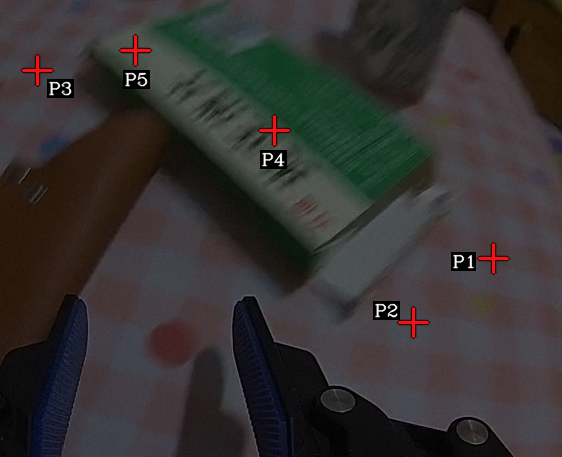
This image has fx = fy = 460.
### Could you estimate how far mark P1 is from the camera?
19 centimetres

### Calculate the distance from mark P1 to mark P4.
11 centimetres

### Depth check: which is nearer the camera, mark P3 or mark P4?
Mark P4

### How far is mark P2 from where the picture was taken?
16 centimetres

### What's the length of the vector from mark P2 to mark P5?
16 centimetres

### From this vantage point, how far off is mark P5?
18 centimetres

